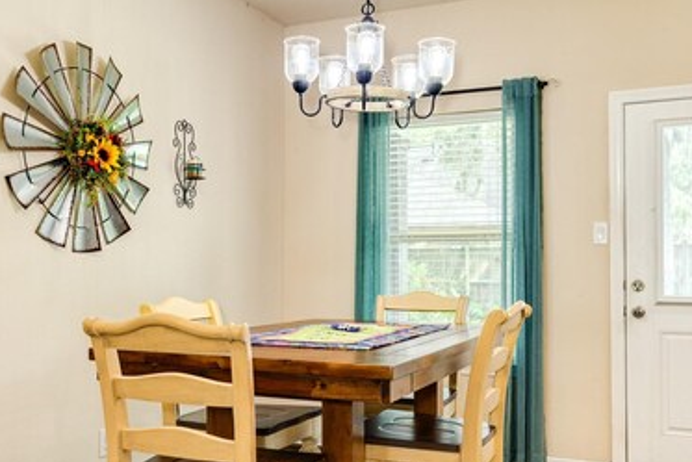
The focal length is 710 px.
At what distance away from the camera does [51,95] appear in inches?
115

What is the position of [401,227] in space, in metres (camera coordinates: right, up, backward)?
(0.34, 0.02, -4.26)

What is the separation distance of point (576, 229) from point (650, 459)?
1.26 meters

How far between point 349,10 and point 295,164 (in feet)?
3.24

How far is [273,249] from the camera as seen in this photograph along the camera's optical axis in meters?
4.48

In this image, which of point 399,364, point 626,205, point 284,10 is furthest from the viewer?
point 284,10

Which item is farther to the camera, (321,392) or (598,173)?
(598,173)

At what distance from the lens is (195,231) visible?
12.4 ft

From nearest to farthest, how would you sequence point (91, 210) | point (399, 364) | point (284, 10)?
1. point (399, 364)
2. point (91, 210)
3. point (284, 10)

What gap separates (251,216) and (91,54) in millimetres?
1394

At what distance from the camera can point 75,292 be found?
302 cm

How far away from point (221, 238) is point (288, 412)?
172 cm

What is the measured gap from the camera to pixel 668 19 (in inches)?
144

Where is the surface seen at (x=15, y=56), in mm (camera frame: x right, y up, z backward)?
(-1259, 662, -2826)

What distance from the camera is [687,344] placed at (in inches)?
138

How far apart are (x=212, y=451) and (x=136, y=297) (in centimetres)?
182

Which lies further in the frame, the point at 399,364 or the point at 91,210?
the point at 91,210

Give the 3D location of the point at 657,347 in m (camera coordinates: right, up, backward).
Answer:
(1.61, -0.60, -3.56)

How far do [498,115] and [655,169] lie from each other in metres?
0.90

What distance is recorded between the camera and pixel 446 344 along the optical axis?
2.18 meters

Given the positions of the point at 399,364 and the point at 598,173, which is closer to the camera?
the point at 399,364

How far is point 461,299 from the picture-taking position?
3.08m

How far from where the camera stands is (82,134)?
119 inches
